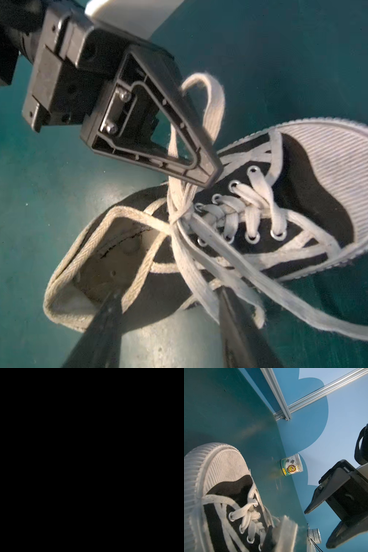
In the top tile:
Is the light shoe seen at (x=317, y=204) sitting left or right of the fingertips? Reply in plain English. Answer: The light shoe seen at (x=317, y=204) is positioned to the gripper's right.
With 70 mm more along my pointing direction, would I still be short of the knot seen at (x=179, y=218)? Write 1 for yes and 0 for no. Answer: 0
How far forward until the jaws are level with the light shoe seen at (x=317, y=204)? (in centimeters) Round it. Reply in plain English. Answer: The forward offset of the light shoe seen at (x=317, y=204) from the gripper's fingertips along the gripper's pointing direction is 6 cm.
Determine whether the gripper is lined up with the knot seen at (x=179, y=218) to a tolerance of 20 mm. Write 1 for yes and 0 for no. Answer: 1
